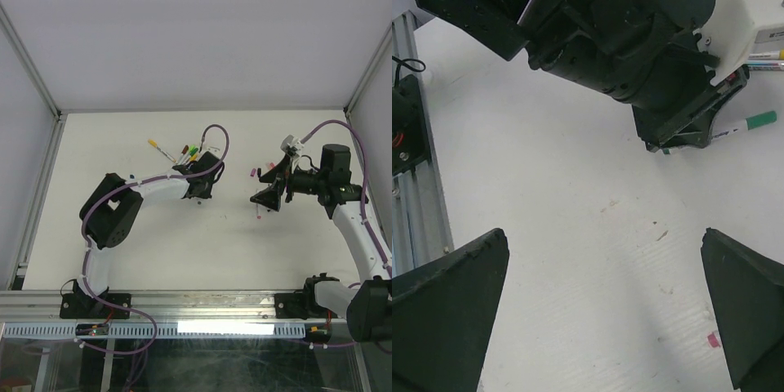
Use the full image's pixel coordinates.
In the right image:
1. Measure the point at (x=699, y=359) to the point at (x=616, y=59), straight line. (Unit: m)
0.253 meters
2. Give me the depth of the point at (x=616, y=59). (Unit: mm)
219 millimeters
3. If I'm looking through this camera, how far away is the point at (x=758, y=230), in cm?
32.1 centimeters
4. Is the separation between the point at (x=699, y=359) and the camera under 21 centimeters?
no
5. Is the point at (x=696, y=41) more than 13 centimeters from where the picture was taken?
yes
